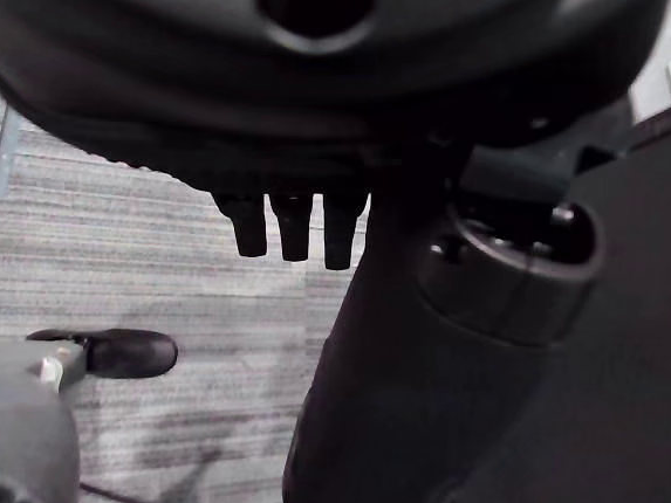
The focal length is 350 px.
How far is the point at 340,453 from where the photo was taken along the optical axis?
92 millimetres

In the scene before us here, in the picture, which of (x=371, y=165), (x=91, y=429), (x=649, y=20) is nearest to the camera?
(x=649, y=20)

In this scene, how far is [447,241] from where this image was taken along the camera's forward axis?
0.059m

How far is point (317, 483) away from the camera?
0.102 meters

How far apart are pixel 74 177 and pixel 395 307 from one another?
676mm

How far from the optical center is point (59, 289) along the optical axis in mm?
537

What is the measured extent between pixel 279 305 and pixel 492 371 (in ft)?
1.946

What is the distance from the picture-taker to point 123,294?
56.1cm

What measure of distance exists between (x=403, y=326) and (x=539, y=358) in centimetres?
2.3

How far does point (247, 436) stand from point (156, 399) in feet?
0.523

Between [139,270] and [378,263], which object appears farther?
[139,270]

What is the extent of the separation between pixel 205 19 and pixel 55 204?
667 millimetres

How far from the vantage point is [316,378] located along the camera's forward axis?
0.099 meters

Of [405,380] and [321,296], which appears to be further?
[321,296]

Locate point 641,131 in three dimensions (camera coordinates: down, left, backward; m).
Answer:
(-0.086, -0.219, -0.260)

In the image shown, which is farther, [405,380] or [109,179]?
[109,179]

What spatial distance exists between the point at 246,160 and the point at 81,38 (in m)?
0.031

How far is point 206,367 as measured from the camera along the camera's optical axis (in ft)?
1.889

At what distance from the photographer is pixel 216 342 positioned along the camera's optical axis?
589 millimetres

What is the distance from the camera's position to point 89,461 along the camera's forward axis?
19.68 inches

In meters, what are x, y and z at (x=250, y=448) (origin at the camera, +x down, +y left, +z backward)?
(0.330, 0.141, -0.574)

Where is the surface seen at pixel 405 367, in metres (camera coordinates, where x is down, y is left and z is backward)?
(0.024, -0.014, -0.071)

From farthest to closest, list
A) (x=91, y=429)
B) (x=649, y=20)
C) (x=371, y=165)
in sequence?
(x=91, y=429) > (x=371, y=165) > (x=649, y=20)
